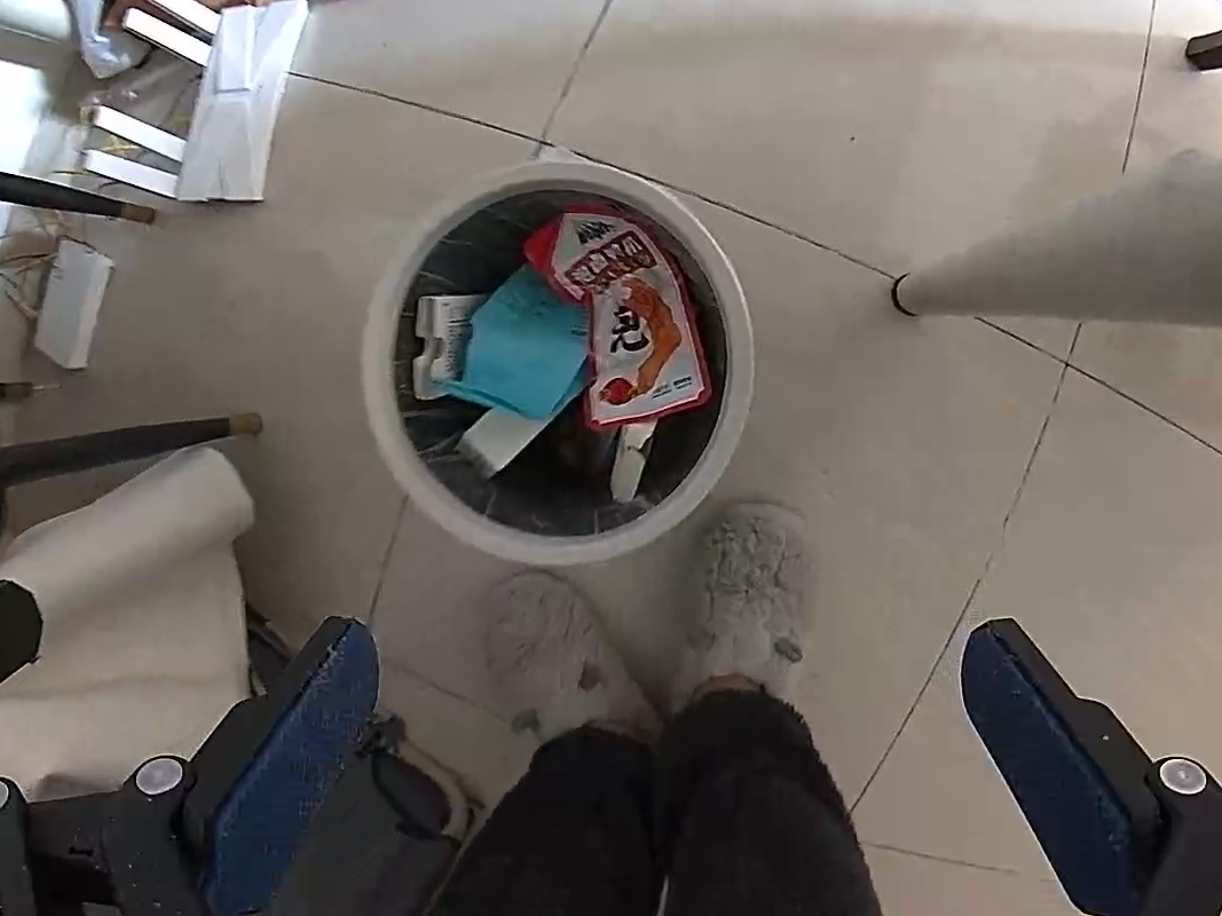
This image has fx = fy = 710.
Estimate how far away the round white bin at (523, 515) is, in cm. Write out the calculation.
Actual size: about 24.6 cm
Opposite edges: (449, 199), (669, 529)
Size in pixels = sqrt((669 - 449)^2 + (529 - 199)^2) = 397 px
Distance from the camera = focal length * actual size / size in pixels = 710 * 24.6 / 397 = 44.0 cm
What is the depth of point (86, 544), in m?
0.433
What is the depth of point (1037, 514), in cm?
66.9
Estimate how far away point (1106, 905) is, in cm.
5.7
